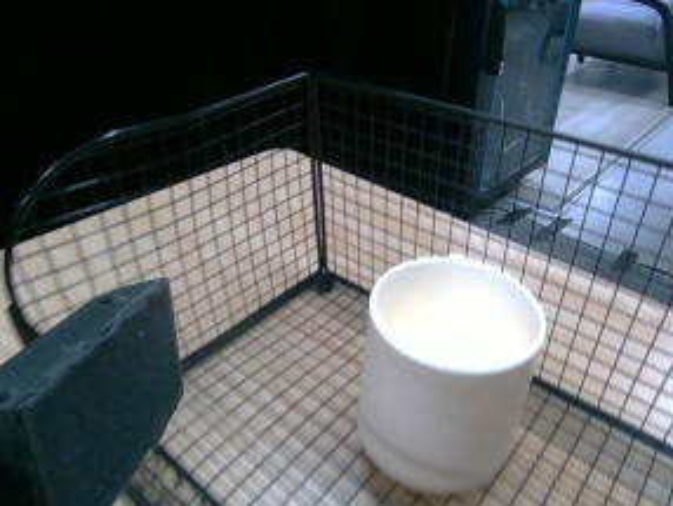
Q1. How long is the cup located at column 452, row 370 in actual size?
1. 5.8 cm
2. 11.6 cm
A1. 2

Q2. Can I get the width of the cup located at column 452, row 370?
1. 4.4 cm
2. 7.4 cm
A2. 2

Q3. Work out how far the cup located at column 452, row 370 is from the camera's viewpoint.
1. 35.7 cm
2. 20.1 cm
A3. 2

